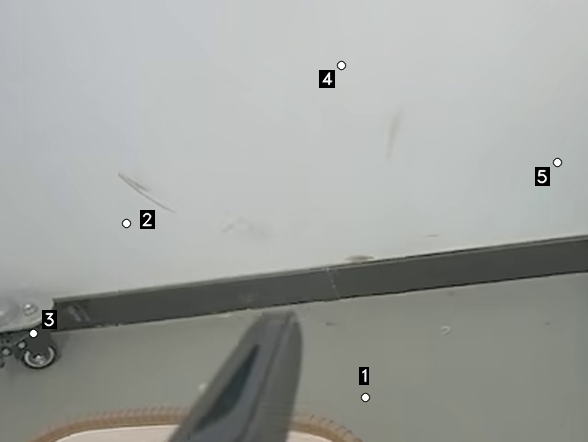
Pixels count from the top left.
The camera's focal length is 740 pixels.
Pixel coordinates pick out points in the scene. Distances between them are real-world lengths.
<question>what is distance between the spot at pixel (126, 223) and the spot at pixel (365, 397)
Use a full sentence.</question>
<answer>In the real scene, the spot at pixel (126, 223) and the spot at pixel (365, 397) are separated by 29.9 centimetres, point to point.</answer>
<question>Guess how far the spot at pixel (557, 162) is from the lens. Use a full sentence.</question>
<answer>The spot at pixel (557, 162) appears at a camera distance of 63.1 centimetres.</answer>
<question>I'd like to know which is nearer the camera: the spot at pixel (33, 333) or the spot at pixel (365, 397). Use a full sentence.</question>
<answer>Of the two, the spot at pixel (33, 333) and the spot at pixel (365, 397), the one nearest the camera is the spot at pixel (365, 397).</answer>
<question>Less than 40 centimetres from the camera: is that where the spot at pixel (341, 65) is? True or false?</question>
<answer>false</answer>
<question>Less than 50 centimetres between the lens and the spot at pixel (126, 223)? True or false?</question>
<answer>false</answer>
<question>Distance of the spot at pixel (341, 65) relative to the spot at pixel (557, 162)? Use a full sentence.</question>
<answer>Measured in 3D, the distance from the spot at pixel (557, 162) to the spot at pixel (341, 65) is 20.4 centimetres.</answer>
